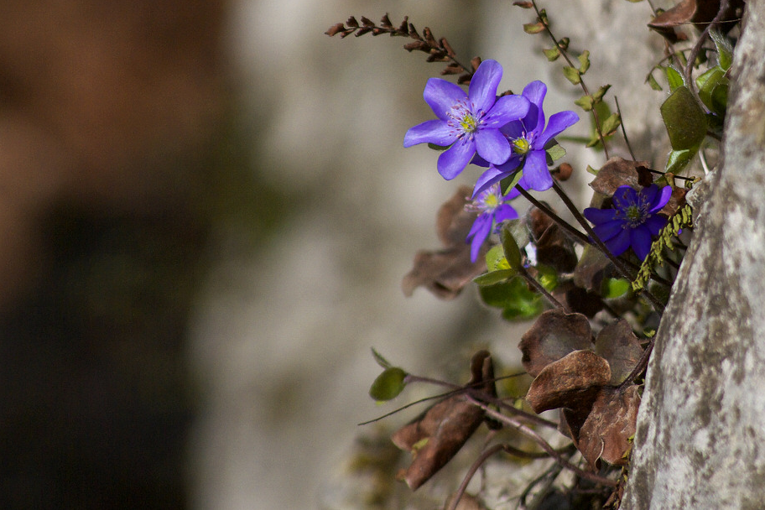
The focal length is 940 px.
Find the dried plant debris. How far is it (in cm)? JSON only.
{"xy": [445, 425], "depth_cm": 24.5}
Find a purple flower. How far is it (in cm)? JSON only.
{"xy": [468, 121], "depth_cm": 19.9}
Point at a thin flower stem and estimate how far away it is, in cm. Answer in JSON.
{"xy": [543, 444], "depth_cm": 24.0}
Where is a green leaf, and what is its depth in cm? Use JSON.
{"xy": [684, 119], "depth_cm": 20.3}
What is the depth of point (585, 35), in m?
0.32
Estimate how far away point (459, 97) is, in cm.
20.6
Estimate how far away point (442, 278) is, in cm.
26.3
